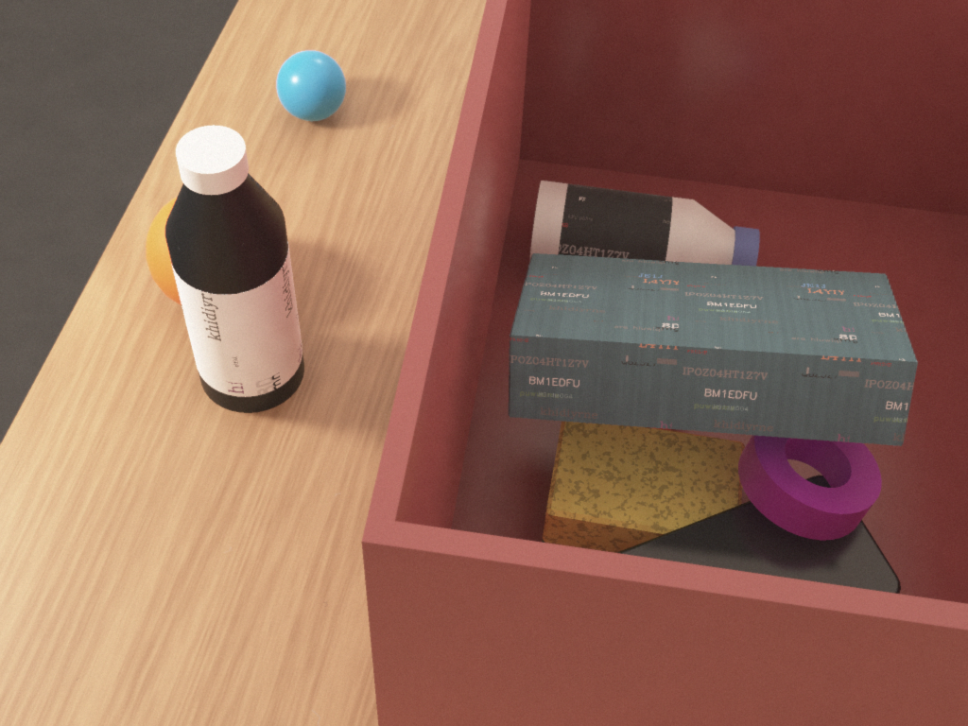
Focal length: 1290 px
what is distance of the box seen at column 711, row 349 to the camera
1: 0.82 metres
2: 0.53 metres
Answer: 2
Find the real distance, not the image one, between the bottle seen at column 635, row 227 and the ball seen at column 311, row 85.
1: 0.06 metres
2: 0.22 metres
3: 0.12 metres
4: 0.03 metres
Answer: 2
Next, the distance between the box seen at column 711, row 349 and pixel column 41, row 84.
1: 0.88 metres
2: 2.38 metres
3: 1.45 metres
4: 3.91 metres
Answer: 3
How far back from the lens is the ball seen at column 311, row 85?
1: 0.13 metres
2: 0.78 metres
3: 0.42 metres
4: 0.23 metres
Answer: 2
